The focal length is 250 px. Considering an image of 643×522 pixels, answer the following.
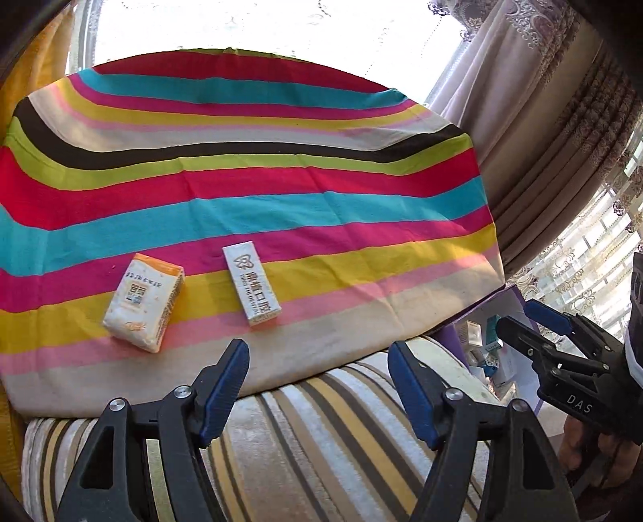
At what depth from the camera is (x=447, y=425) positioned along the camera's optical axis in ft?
0.203

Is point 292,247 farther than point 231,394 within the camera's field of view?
Yes

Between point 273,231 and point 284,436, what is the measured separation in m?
0.208

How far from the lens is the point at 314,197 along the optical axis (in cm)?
33.0

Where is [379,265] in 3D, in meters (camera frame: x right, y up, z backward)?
(0.076, 0.015, -0.297)

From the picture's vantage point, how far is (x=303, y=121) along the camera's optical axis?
1.569ft

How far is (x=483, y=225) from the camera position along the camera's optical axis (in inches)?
17.17

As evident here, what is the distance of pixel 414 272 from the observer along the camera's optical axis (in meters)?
0.315

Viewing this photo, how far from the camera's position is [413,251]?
33.9 centimetres

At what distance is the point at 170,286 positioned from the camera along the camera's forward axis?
6.80 inches

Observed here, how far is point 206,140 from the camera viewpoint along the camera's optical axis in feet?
1.110

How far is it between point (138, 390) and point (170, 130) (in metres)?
0.412

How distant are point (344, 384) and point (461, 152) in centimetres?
53.2

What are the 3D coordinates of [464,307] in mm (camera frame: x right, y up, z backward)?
(215, -44, -315)

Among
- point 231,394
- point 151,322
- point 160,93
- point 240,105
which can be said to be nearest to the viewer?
point 231,394

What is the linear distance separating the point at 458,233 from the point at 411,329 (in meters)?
0.281

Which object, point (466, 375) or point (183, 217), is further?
point (183, 217)

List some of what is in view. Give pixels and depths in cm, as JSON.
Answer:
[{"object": "striped cloth", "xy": [281, 181], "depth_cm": 33.0}, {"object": "long white box", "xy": [251, 283], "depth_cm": 21.0}, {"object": "tissue pack", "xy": [144, 302], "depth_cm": 15.7}, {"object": "purple box", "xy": [488, 327], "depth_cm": 39.7}]
